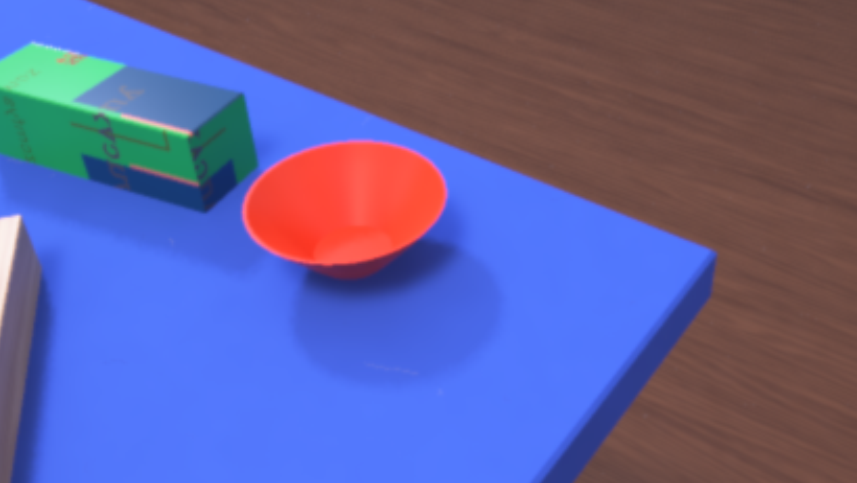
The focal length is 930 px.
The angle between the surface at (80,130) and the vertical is 0 degrees.
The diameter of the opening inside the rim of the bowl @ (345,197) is 0.081 metres.
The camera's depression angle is 40 degrees.
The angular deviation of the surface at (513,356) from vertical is 90 degrees.
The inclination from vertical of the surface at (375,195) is 41 degrees.
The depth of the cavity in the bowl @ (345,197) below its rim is 0.029 metres.
